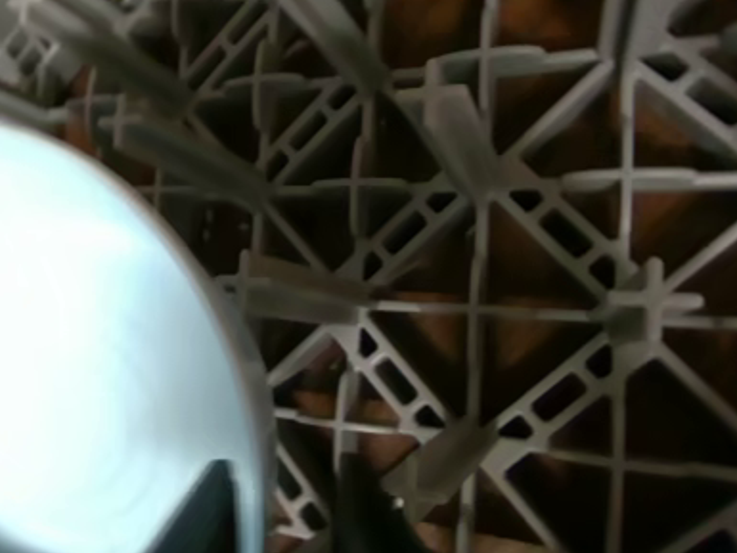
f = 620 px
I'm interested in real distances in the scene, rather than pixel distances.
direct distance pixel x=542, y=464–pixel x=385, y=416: 4.6 cm
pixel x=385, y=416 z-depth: 19.5 cm
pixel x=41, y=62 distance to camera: 25.1 cm
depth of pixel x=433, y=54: 20.7 cm
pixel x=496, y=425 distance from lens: 18.2 cm
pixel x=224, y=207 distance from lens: 22.5 cm
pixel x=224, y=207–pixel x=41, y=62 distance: 11.4 cm
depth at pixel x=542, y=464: 18.3 cm
